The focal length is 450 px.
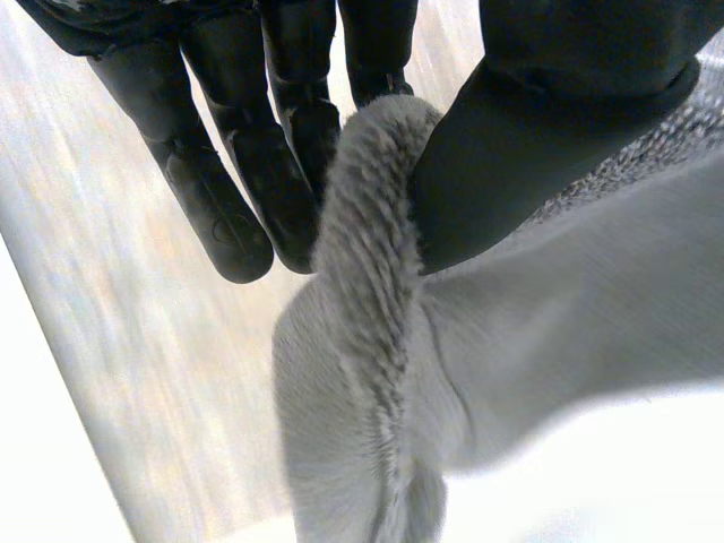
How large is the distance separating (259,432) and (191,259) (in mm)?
245

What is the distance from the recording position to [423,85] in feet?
1.914

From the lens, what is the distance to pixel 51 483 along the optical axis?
1.545ft

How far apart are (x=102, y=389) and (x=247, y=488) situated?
22.8cm

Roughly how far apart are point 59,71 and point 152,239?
0.230 m

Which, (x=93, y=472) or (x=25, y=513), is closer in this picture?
(x=25, y=513)

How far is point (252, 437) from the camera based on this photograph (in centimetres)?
58.9

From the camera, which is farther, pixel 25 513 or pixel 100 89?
pixel 100 89

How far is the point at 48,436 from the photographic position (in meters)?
0.492

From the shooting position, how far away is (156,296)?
0.564m

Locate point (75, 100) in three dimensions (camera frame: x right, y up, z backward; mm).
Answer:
(-355, 216, -542)

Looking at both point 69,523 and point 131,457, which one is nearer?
point 69,523

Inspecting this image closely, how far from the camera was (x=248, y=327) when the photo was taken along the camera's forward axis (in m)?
0.578

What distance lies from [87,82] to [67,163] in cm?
10.4

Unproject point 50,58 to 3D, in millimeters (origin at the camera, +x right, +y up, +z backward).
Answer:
(-382, 265, -538)

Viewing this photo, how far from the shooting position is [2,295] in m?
0.517

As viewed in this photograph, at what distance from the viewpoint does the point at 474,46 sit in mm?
589

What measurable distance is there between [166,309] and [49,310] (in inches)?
5.63

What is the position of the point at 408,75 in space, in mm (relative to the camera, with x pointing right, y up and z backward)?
(60, 263, -581)

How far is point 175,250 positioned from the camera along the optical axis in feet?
1.847

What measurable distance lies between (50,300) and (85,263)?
0.064 metres
